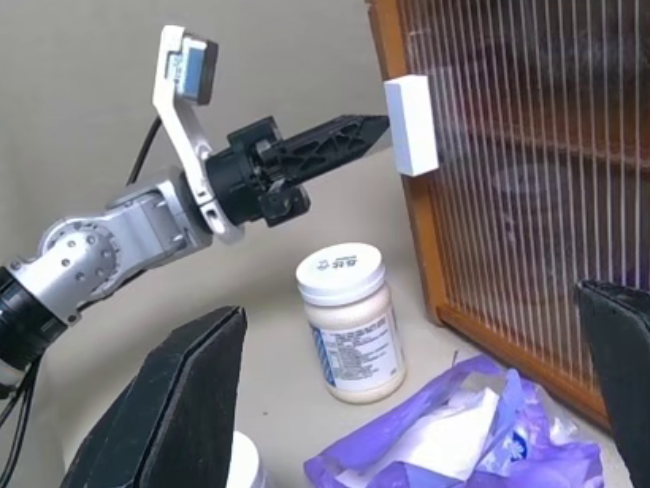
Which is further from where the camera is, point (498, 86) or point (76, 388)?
point (76, 388)

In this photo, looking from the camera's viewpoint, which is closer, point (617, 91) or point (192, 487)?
point (192, 487)

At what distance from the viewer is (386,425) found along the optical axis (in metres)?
0.261

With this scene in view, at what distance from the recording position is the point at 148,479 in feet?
0.224

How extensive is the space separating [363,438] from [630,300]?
0.599ft

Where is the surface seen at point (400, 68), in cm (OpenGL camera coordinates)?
(4.0, 9.3, -33.5)

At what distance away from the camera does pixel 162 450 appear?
0.238 feet

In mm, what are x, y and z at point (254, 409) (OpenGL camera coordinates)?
(-43, -102, -383)

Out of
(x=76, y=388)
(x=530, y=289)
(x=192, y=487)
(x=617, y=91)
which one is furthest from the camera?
(x=76, y=388)

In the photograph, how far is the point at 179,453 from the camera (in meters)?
0.077

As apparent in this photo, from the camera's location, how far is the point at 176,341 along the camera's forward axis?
94mm

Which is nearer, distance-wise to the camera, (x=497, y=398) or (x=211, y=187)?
(x=497, y=398)

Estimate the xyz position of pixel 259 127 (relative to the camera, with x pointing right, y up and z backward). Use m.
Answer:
(-0.038, 0.068, -0.369)

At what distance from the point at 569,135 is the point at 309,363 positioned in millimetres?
240

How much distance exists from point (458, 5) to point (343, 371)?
205mm

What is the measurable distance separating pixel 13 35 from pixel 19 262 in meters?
0.463

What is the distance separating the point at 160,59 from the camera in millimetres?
347

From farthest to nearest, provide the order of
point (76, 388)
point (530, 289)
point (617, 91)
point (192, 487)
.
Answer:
point (76, 388), point (530, 289), point (617, 91), point (192, 487)

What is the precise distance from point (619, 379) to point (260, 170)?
0.292 meters

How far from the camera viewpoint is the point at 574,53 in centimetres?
23.1

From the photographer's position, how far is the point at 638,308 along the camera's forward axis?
0.298 ft

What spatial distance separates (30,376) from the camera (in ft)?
1.193

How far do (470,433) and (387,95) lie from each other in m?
0.175
